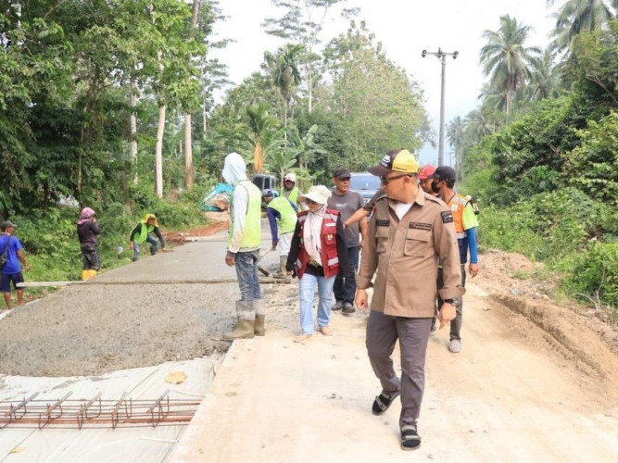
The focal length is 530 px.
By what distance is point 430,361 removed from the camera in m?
4.83

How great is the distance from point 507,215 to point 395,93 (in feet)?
112

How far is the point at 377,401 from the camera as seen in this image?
3654 millimetres

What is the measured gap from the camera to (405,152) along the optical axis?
329 cm

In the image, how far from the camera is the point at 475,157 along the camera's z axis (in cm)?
2896

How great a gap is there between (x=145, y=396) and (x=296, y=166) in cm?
3752

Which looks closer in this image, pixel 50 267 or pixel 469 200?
pixel 469 200

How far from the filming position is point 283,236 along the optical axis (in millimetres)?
7996

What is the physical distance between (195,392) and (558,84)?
39.7 meters

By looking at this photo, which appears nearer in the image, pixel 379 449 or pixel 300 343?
pixel 379 449

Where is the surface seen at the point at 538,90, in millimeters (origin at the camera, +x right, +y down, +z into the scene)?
(20311, -12491, 47231)

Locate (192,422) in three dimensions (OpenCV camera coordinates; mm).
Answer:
(-774, 1268, 3544)

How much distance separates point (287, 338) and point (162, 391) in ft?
4.36

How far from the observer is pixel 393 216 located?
3363 mm

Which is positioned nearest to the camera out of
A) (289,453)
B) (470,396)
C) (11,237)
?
(289,453)

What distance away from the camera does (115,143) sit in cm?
1536

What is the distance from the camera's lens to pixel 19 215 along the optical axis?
1335 cm

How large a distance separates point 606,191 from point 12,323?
11355 mm

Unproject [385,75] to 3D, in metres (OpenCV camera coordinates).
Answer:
(6.57, -13.34, 45.68)

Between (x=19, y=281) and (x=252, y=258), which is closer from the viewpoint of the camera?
(x=252, y=258)

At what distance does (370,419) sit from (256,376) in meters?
1.18

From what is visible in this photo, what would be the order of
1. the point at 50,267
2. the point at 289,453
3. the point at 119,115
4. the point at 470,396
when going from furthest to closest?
the point at 119,115, the point at 50,267, the point at 470,396, the point at 289,453

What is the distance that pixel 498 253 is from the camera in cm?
1028
